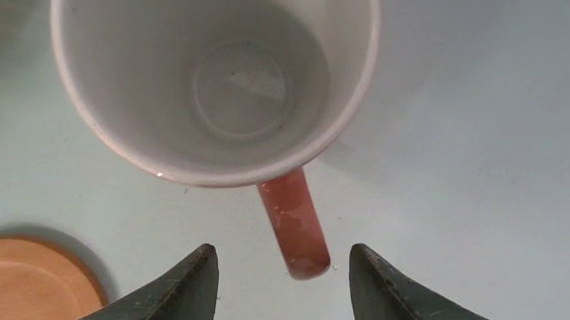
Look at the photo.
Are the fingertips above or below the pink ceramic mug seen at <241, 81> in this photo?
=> below
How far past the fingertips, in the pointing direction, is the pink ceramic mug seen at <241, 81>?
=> 95 millimetres
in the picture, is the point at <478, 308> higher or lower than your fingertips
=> lower
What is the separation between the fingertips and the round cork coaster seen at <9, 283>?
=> 148 millimetres
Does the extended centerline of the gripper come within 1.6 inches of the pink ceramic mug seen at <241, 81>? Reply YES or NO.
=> YES
